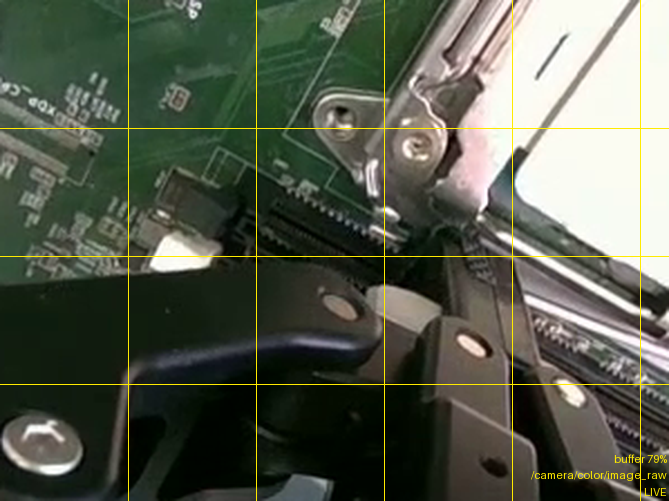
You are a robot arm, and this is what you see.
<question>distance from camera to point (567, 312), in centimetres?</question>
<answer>16.4</answer>
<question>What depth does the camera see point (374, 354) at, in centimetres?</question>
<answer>11.6</answer>
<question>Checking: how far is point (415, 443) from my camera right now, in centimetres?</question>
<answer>9.5</answer>
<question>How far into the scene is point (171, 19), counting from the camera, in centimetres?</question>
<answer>15.0</answer>
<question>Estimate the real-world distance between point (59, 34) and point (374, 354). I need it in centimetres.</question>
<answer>7.9</answer>
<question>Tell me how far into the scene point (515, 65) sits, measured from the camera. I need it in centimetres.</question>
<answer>14.2</answer>
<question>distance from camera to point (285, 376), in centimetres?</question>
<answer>10.6</answer>
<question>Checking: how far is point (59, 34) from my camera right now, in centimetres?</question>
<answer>15.3</answer>
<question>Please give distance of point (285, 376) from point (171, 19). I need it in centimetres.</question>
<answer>7.2</answer>
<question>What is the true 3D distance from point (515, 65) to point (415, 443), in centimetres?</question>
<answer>7.1</answer>
